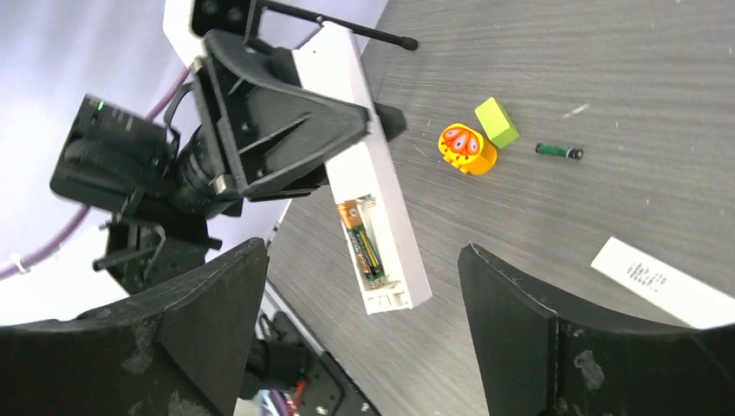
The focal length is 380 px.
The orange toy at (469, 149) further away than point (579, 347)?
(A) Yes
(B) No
A
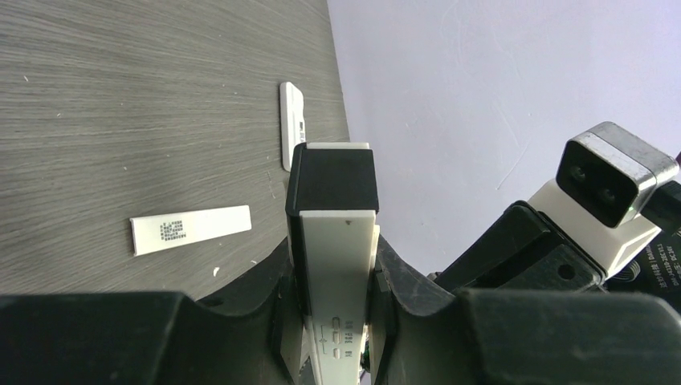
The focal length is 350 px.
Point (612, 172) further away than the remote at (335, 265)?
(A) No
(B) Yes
B
